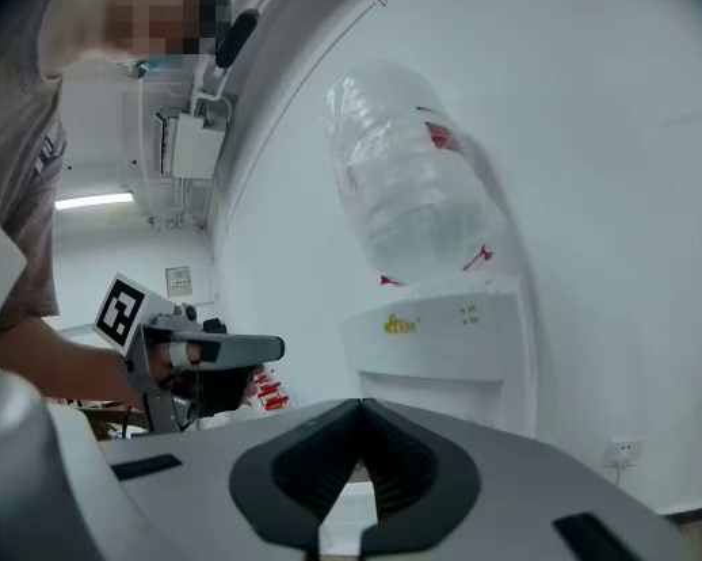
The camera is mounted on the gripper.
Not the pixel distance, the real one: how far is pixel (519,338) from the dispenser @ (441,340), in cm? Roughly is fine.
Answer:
roughly 9 centimetres
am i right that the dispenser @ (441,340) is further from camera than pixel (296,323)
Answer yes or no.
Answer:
no
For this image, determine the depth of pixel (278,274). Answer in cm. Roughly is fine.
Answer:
roughly 129 centimetres
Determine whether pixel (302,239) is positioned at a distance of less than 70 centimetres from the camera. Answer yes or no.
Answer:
no
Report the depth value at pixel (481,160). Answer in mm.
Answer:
roughly 409 millimetres
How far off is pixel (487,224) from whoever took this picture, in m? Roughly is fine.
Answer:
roughly 0.30 metres
